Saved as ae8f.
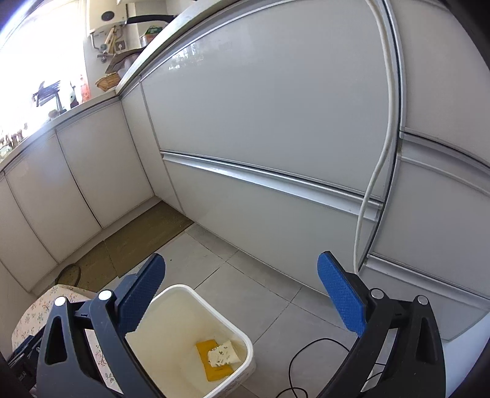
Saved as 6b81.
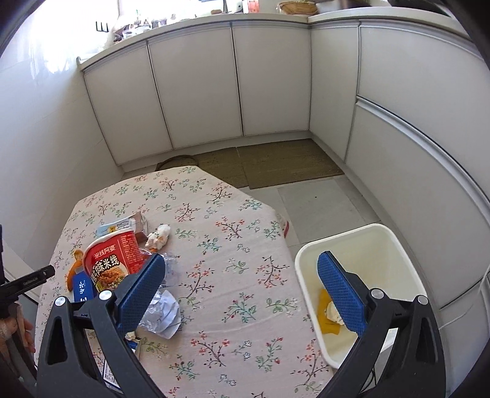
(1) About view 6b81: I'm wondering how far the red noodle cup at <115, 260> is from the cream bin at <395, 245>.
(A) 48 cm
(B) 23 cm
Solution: A
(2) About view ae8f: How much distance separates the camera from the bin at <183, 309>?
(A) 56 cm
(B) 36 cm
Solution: B
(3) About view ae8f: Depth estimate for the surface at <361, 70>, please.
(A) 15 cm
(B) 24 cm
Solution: A
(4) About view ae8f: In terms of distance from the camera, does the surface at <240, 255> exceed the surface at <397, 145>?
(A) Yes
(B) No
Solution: A
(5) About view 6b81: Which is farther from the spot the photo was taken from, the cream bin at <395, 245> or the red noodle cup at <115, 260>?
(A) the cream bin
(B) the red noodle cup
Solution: A
